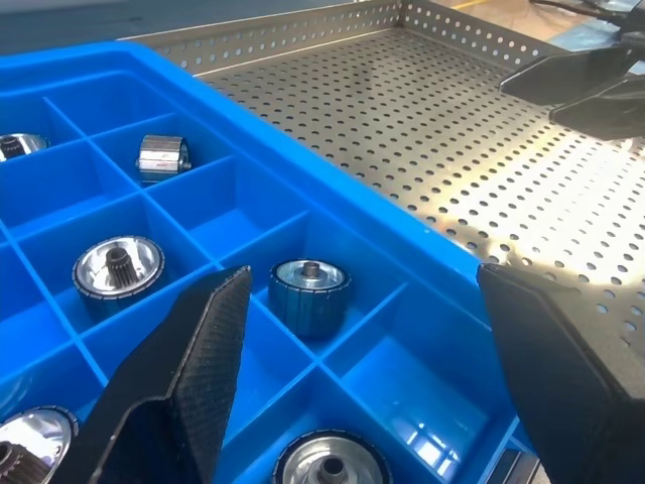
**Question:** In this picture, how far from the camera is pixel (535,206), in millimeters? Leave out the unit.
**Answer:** 282

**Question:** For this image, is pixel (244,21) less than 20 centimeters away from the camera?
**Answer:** No

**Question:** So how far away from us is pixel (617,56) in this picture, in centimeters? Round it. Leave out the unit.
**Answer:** 21

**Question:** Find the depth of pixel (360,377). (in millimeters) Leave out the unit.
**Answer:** 158

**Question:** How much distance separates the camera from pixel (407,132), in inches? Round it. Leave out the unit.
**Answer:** 13

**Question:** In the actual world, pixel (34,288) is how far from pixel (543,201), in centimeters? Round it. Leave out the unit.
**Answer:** 31

